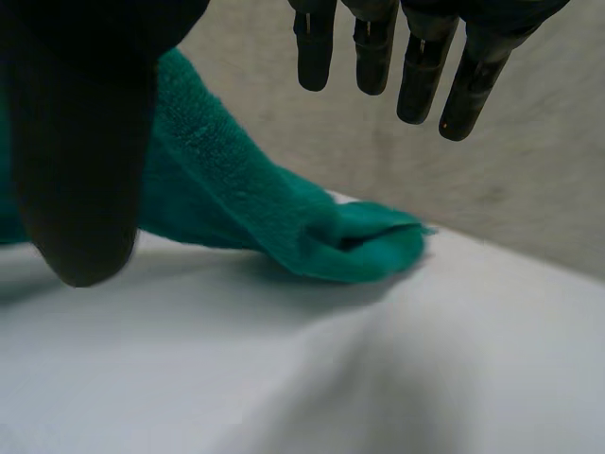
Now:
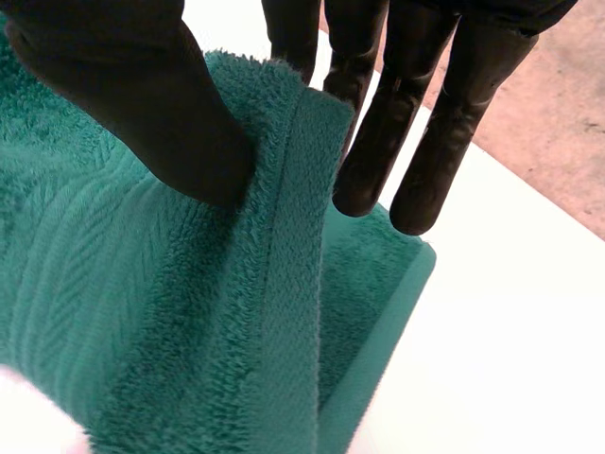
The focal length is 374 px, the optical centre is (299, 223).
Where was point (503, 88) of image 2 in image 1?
[558, 202]
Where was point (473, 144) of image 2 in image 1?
[549, 265]
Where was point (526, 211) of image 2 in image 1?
out of view
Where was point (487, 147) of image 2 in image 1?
[567, 264]
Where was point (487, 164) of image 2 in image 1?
[580, 285]
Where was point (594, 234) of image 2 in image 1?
out of view
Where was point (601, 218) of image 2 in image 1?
out of view
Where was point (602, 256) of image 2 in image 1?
out of view
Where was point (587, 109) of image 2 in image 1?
out of view
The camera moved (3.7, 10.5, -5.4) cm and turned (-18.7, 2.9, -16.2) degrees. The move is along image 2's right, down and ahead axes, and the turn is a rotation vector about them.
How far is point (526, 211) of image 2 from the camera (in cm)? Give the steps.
Same point in image 1: out of view, so can't triangulate
Depth by eye ≈ 52.3 cm
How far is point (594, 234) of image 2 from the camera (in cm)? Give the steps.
Same point in image 1: out of view, so can't triangulate
Depth by eye ≈ 53.6 cm
